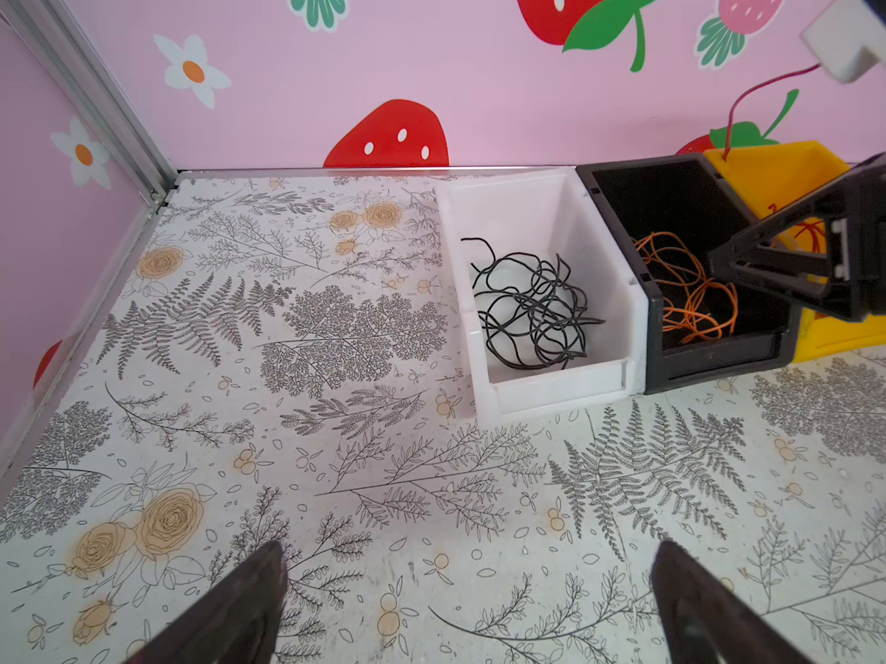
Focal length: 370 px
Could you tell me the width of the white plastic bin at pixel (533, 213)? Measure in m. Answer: 0.121 m.
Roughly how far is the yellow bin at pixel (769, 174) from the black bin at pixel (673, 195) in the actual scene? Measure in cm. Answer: 9.7 cm.
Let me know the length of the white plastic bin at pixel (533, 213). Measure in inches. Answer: 7.2 in.
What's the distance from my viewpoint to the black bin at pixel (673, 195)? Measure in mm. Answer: 350 mm.
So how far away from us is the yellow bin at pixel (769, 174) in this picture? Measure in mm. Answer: 355 mm.
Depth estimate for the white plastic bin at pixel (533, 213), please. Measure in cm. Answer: 33.0 cm.
